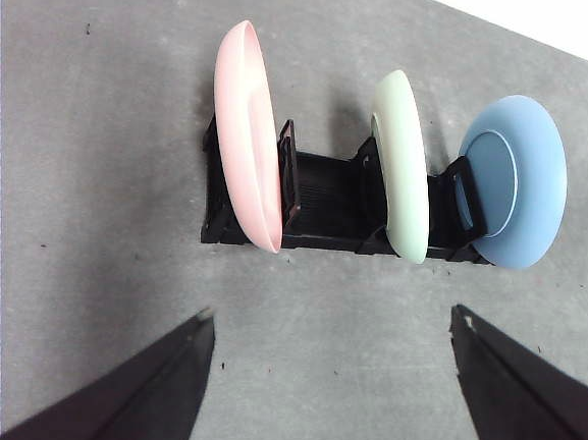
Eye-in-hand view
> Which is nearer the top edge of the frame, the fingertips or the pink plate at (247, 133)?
the pink plate at (247, 133)
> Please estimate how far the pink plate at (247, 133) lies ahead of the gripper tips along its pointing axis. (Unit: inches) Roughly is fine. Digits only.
8
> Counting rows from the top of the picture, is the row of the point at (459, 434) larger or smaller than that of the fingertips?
larger
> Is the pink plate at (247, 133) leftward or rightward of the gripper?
left
